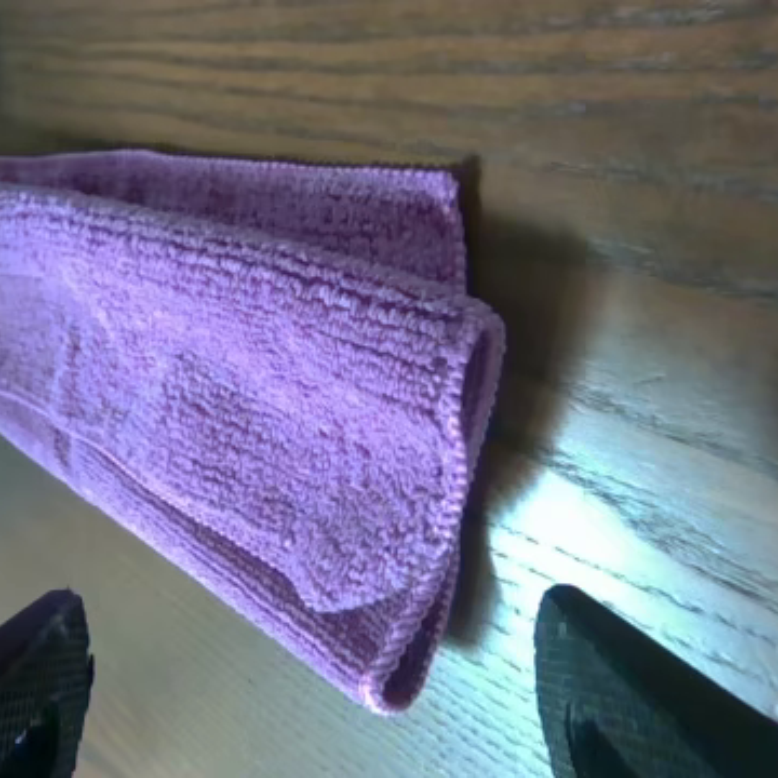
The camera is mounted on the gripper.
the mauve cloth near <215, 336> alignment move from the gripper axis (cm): left: 2.1, up: 1.3
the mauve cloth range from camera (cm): 16.7
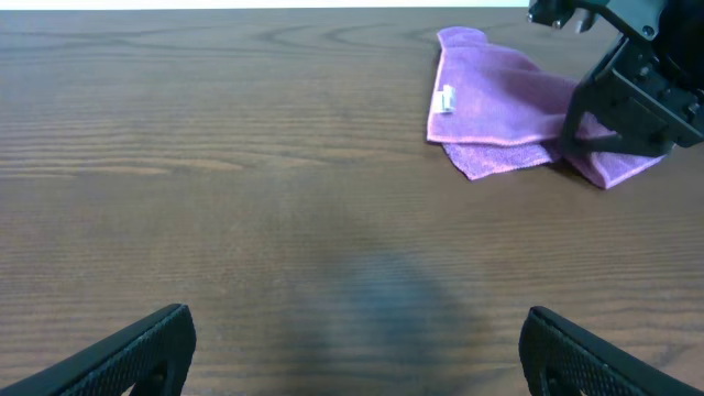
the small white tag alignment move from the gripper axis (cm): right: 9.3, up: 0.2
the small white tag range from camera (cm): 37.5
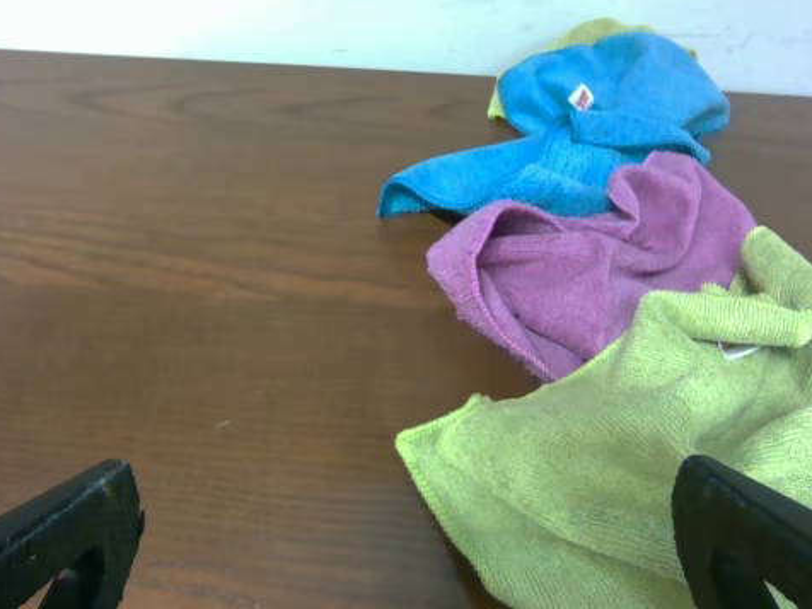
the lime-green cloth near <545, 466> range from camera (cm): 21.8
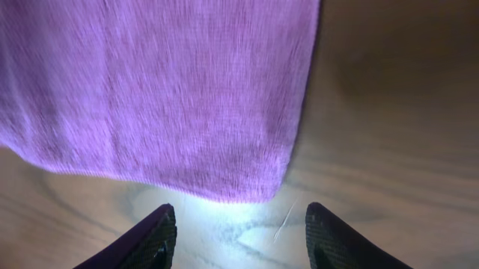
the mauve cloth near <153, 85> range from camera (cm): 17.3
